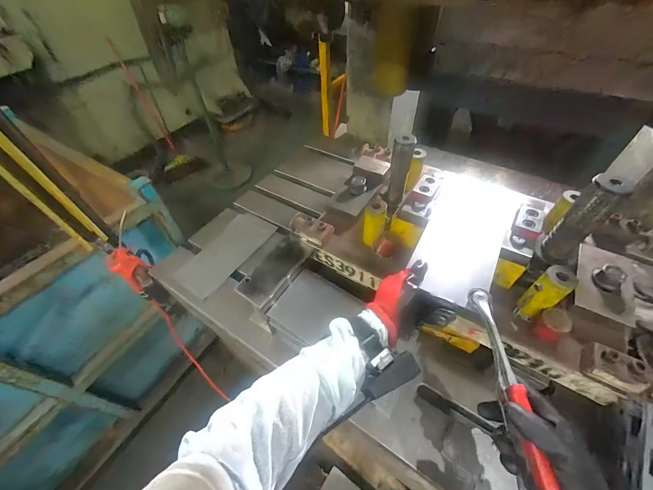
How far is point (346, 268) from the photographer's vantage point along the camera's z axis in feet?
1.904

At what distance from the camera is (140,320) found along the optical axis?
108.0 centimetres

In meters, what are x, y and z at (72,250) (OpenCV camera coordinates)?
(-0.687, 0.016, 0.763)

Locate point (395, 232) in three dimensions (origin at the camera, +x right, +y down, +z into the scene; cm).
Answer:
(13.8, -2.5, 56.4)

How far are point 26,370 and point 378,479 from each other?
1238 millimetres

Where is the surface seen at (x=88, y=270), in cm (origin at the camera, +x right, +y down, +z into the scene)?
(-72.0, 7.7, 85.3)

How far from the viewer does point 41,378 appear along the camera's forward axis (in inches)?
34.24

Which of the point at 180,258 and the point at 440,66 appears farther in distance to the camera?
the point at 180,258

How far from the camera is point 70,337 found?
0.917 meters

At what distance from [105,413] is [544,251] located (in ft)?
5.185

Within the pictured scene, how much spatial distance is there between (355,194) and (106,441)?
4.749ft

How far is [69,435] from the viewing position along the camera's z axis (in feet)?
3.452

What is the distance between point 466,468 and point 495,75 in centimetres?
56.4

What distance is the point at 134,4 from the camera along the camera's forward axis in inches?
62.57

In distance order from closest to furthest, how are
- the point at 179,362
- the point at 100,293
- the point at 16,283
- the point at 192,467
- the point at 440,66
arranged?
1. the point at 192,467
2. the point at 440,66
3. the point at 16,283
4. the point at 100,293
5. the point at 179,362

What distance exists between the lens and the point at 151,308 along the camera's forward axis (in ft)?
3.588

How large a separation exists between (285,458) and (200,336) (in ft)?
4.558

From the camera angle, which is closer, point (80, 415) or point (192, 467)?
point (192, 467)

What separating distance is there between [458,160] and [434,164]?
128mm

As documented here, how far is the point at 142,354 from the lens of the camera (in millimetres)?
1169

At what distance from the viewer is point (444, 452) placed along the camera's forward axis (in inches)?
18.21

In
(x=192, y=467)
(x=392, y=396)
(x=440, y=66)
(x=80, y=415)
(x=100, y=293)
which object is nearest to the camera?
(x=192, y=467)

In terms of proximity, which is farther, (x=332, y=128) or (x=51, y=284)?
(x=332, y=128)
